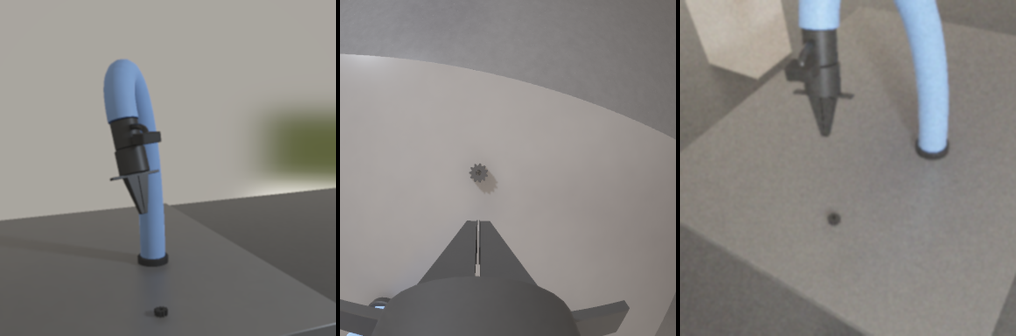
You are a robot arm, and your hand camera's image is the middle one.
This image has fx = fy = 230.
How far does the gear sit from the gripper fingertips? A rough figure will do. Reply in plain English. -> Measured from the fingertips, the gear is 22 cm away.
